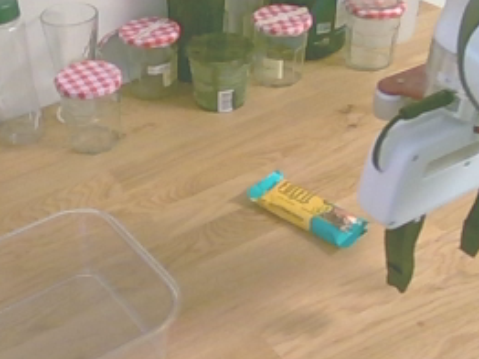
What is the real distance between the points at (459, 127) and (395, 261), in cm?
14.4
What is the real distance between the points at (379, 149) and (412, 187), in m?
0.043
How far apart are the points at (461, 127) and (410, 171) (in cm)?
5.1
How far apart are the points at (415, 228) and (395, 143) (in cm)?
9.5
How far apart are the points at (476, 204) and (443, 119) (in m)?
0.151
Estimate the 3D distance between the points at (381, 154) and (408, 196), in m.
0.044
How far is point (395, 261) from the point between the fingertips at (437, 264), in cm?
5.9
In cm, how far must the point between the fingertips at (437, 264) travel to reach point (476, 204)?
6.3
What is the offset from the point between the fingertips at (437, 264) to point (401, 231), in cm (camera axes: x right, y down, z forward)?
-5.5, -3.4, -6.0
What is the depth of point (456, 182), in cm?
55.1
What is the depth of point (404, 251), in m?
0.593
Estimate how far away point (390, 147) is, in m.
0.510
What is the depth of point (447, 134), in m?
0.513
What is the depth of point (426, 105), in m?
0.508
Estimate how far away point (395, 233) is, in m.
0.592
